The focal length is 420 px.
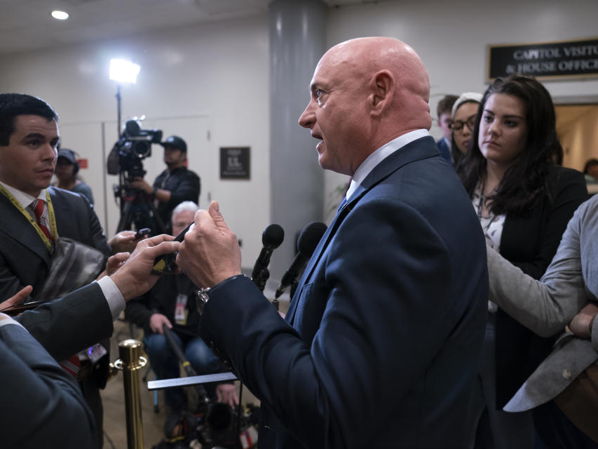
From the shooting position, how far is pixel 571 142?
26.4ft

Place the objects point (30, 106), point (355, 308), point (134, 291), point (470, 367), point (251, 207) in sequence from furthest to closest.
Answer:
point (251, 207), point (30, 106), point (134, 291), point (470, 367), point (355, 308)

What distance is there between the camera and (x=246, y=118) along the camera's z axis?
533 cm

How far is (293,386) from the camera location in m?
0.66

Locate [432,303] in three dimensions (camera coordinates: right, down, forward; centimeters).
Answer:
(21, 12, 66)

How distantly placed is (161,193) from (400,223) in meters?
2.91

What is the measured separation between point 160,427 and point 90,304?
187cm

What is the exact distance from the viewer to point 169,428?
2274 millimetres

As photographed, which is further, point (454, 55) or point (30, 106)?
point (454, 55)

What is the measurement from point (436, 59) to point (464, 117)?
2710mm

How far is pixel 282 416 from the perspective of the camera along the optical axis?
70 centimetres

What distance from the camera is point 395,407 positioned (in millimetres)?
696

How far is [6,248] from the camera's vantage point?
4.42ft

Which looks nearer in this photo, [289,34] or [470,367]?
[470,367]

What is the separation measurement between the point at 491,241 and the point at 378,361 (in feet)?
3.45

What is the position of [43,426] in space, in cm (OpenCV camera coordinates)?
(-32, 25, 53)

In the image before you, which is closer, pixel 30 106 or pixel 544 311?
pixel 544 311

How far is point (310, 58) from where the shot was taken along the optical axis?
4524 millimetres

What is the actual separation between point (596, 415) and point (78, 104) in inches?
277

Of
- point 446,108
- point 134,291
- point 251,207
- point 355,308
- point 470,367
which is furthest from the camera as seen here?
point 251,207

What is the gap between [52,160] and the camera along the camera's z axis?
1537 mm

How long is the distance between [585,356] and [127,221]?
2661 mm

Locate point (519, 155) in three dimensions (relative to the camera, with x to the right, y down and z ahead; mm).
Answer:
(832, -261, 1604)
